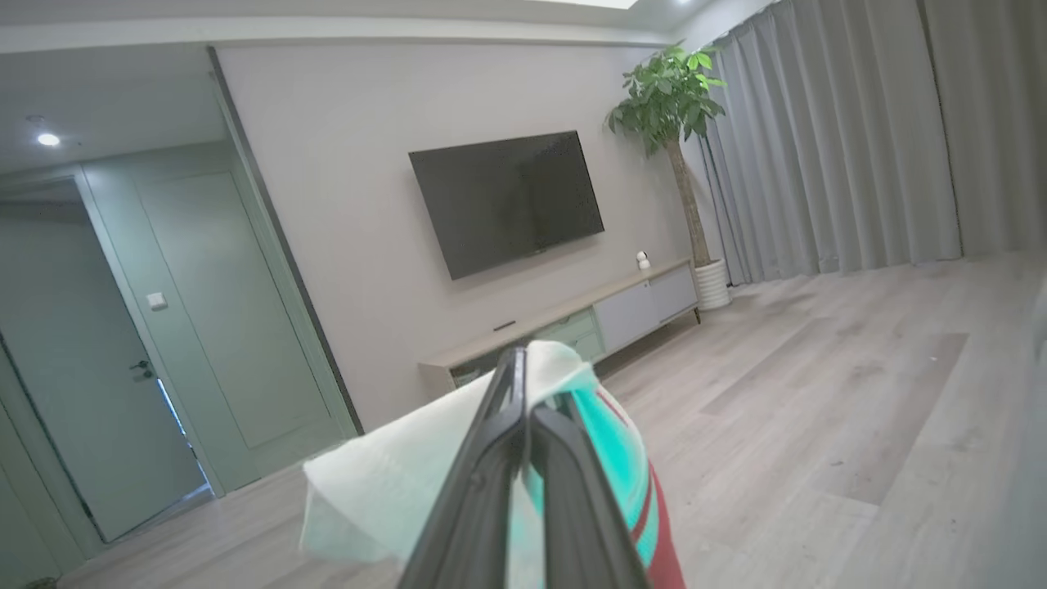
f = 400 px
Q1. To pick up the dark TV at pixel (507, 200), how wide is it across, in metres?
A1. 0.732m

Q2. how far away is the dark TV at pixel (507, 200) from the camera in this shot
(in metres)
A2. 2.515m

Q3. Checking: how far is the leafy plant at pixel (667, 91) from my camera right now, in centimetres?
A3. 286.0cm

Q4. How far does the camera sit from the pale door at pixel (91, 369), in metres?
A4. 2.354m

